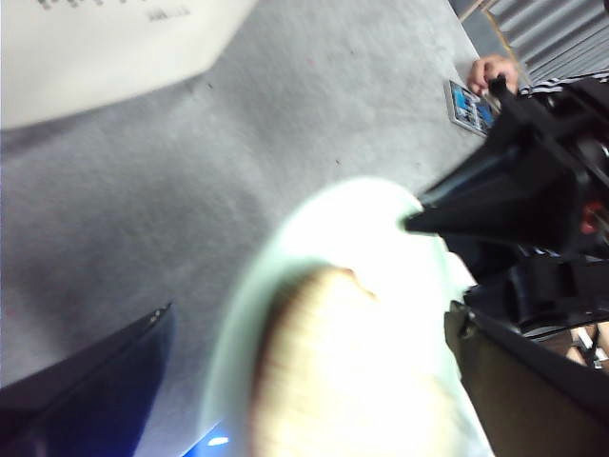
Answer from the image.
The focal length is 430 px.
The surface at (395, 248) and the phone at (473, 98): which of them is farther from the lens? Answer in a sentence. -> Of the surface at (395, 248) and the phone at (473, 98), the more remote from the camera is the phone at (473, 98).
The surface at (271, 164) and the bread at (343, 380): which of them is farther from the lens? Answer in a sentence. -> Of the surface at (271, 164) and the bread at (343, 380), the more remote from the camera is the surface at (271, 164).
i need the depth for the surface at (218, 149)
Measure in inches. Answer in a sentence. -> The distance between the lens and the surface at (218, 149) is 16.1 in.
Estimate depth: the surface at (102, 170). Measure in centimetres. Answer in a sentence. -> The estimated depth of the surface at (102, 170) from the camera is 34.1 cm.
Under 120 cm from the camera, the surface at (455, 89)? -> yep
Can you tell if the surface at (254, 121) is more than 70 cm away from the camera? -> nope
